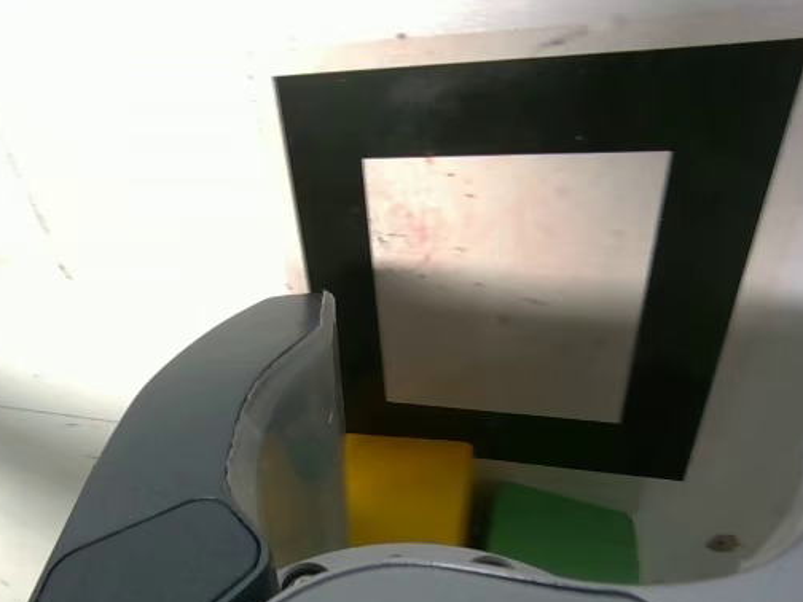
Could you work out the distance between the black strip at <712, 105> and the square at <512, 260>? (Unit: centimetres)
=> 4.7 cm.
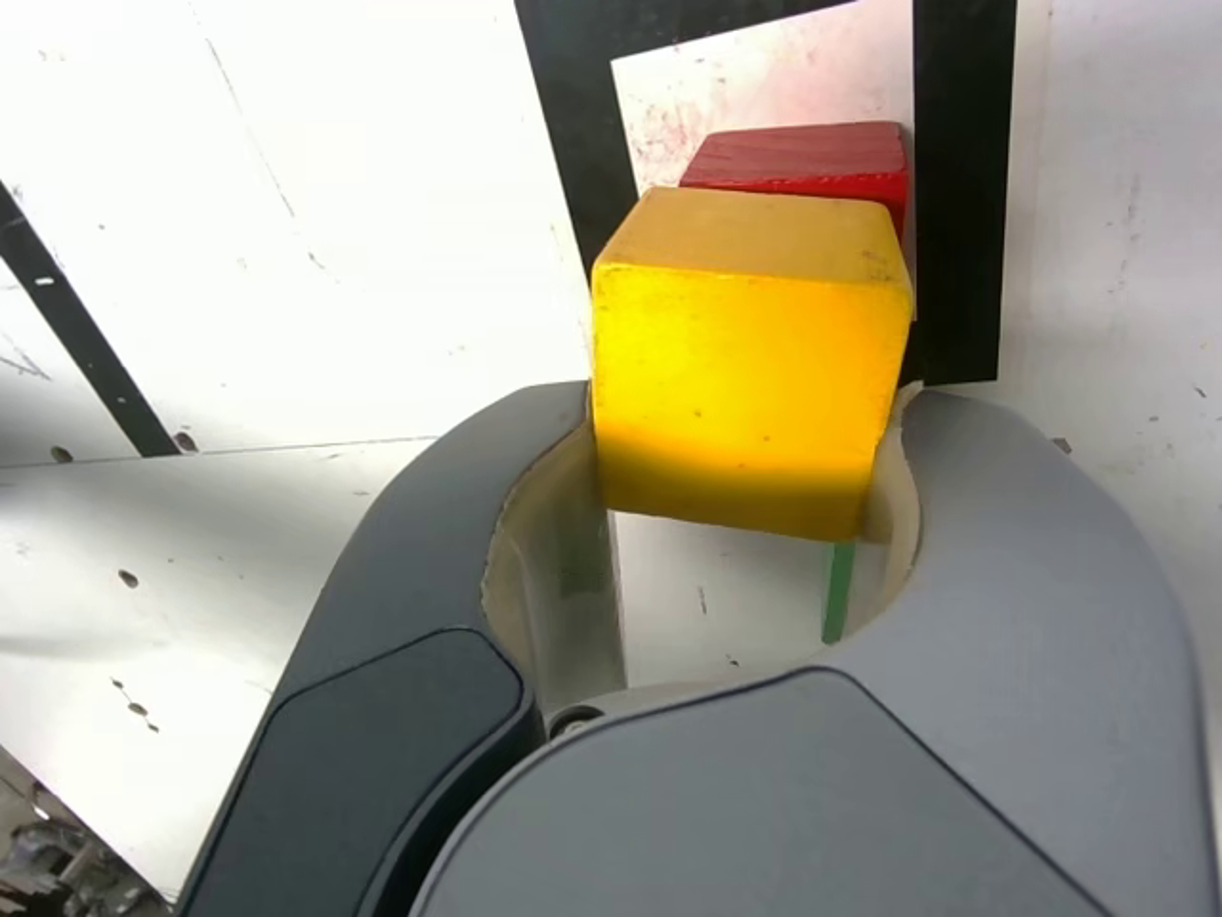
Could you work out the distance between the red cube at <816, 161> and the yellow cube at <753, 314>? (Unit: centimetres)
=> 6.0 cm.
